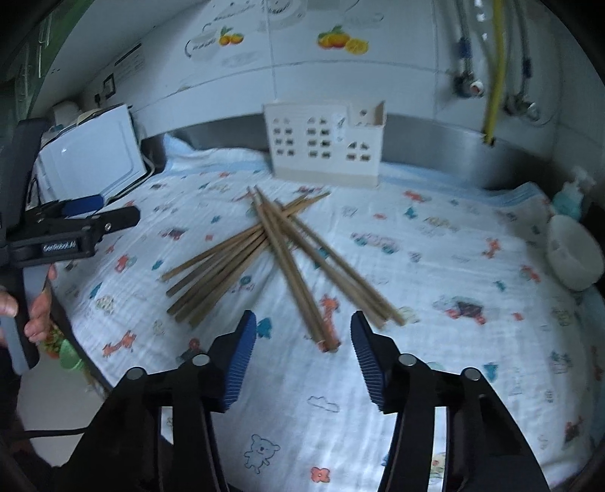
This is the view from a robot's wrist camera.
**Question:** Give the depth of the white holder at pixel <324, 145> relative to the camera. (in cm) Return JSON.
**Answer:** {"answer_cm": 33.0}

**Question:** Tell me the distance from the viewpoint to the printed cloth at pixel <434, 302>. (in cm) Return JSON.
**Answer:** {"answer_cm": 18.9}

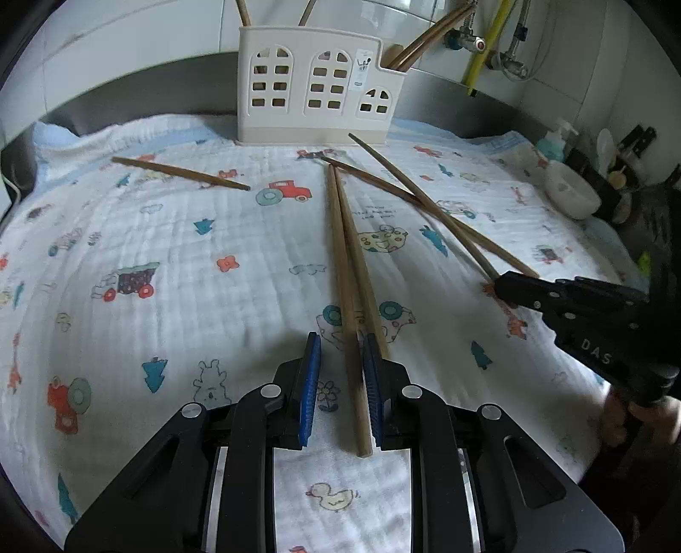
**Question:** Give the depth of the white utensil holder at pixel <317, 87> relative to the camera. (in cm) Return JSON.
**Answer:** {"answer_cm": 22.6}

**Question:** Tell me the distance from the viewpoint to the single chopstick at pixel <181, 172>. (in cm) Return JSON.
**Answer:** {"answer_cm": 20.5}

